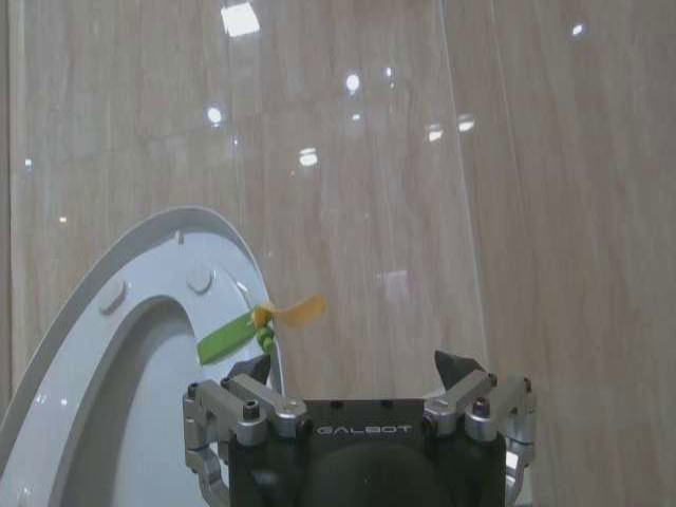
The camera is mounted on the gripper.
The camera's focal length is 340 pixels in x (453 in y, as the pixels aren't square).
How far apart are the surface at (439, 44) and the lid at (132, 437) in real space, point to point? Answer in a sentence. Going straight from the surface at (439, 44) to the lid at (132, 437) covers 762 mm.
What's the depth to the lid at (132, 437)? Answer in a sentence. The range from the camera to the lid at (132, 437) is 450 mm.
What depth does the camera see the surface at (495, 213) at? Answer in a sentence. The surface at (495, 213) lies at roughly 525 mm from the camera.
